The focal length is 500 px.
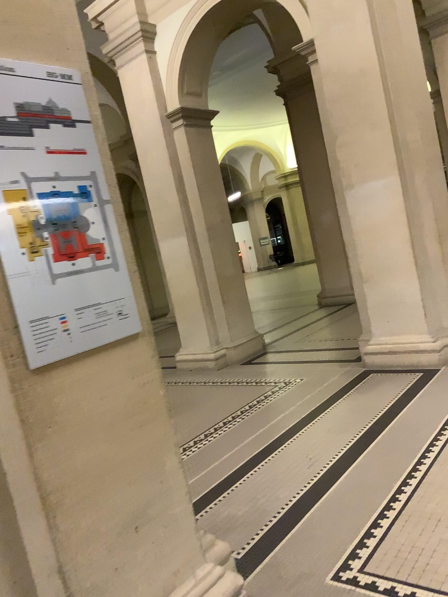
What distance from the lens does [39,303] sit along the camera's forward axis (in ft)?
4.81

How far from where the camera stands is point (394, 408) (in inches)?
144

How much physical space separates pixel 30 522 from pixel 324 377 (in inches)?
147

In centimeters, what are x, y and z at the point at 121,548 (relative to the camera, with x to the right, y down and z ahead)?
(-33, 82, 159)

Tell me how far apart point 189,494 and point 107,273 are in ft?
5.92

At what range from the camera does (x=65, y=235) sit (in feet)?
5.11

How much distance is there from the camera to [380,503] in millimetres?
2438

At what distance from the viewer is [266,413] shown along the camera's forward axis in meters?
4.19

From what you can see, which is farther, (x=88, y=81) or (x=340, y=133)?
(x=340, y=133)

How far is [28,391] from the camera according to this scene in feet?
4.64

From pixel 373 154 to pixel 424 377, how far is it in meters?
2.01

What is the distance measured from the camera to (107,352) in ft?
5.37

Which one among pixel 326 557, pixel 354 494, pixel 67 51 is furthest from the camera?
pixel 354 494

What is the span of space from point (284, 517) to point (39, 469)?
1518mm

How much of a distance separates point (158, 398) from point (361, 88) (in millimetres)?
3746

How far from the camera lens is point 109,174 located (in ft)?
5.81

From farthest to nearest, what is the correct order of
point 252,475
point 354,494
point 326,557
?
point 252,475
point 354,494
point 326,557

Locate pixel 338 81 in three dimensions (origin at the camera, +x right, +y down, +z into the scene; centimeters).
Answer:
(105, -192, 453)

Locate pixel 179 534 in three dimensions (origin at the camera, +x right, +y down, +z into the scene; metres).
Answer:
(-0.15, 0.87, 1.78)

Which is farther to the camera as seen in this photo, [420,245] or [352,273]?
[352,273]

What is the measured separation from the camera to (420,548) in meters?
2.08

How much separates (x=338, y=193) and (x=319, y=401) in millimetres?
2009

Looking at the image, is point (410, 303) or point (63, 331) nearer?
point (63, 331)
